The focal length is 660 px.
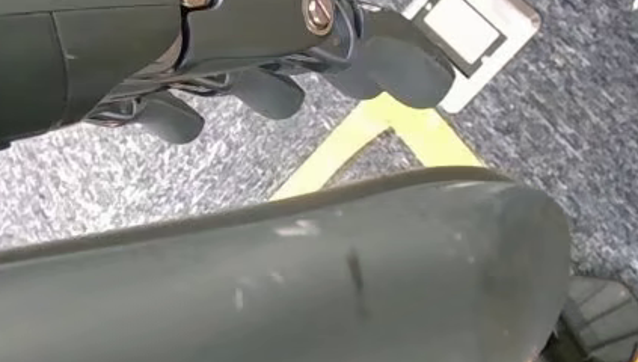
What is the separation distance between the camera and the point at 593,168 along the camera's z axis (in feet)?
1.95

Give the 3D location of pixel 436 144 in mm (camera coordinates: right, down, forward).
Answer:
(112, -34, 658)

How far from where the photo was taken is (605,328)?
0.57 meters

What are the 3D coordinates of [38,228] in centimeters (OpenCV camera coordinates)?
(-40.4, 6.7, 90.7)

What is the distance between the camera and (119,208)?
0.84 metres

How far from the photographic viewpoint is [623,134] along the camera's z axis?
23.08 inches

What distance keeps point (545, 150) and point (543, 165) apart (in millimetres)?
13

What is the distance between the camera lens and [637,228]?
0.57 m

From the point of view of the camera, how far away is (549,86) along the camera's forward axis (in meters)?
0.62

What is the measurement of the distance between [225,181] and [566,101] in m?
0.37

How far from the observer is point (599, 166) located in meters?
0.59

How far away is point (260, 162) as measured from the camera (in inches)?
29.49

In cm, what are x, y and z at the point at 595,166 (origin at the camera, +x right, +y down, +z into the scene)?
(23.6, -1.0, 59.4)

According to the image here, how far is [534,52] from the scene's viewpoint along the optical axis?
62.6 cm

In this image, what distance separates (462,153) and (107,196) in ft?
1.52
